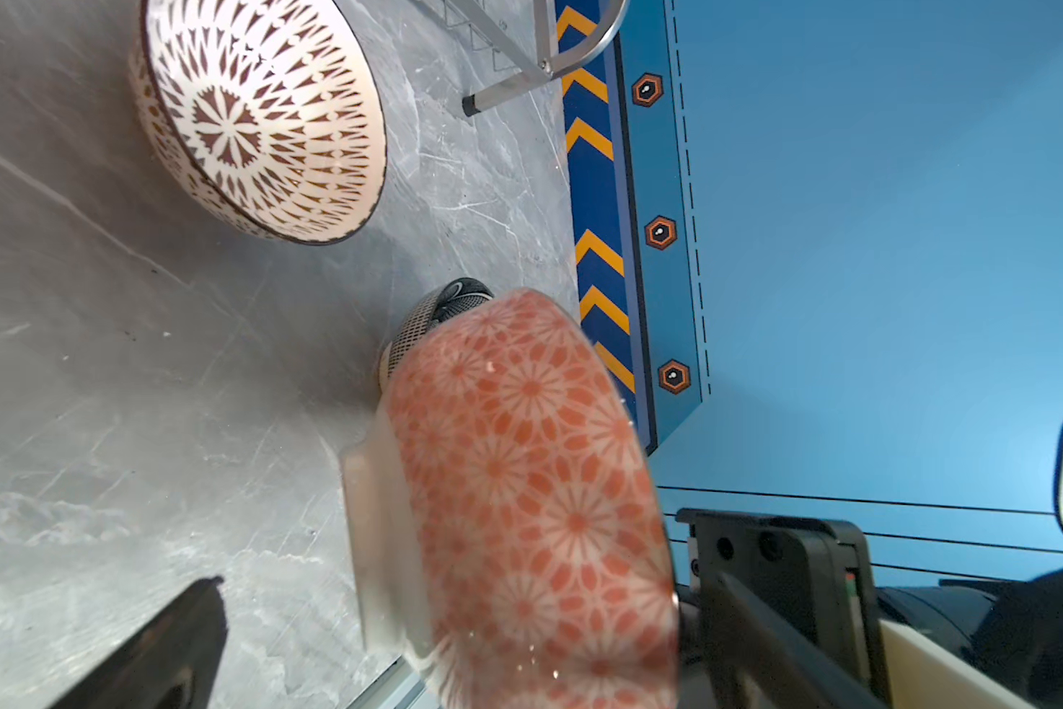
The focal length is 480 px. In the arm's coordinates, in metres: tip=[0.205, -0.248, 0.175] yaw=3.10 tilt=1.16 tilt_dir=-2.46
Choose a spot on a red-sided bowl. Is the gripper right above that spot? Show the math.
Red-sided bowl: at (532, 518)
Where the gripper would land: (84, 525)
Error right in the image ≈ 0.005 m
Error up in the image ≈ 0.015 m
Image right, in the arm's axes = (cos(yaw), sin(yaw)) = (cos(3.10), sin(3.10)) = (-0.999, 0.042)
Image up, in the arm's axes = (-sin(yaw), cos(yaw)) = (-0.042, -0.999)
Move = error right × image right + error up × image up = 0.005 × (-0.999, 0.042) + 0.015 × (-0.042, -0.999) = (-0.006, -0.015) m
Goal = tip + move = (0.205, -0.248) + (-0.006, -0.015) = (0.199, -0.263) m
Length of the move = √((-0.006)² + (-0.015)²) = 0.016 m
Lined up (within 0.02 m)? 0.016 < 0.02, so yes
